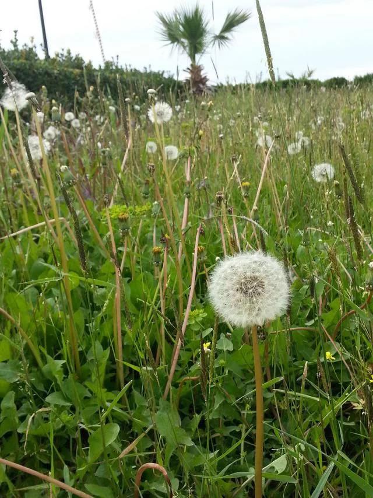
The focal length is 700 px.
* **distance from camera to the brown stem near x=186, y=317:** 548 mm
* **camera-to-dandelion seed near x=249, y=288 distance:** 423 mm
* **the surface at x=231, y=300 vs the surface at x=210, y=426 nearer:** the surface at x=231, y=300
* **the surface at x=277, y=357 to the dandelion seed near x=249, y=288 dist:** 166 mm
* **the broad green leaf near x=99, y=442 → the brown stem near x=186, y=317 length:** 117 mm
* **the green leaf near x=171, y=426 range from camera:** 490 mm
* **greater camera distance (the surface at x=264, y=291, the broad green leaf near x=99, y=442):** the broad green leaf near x=99, y=442
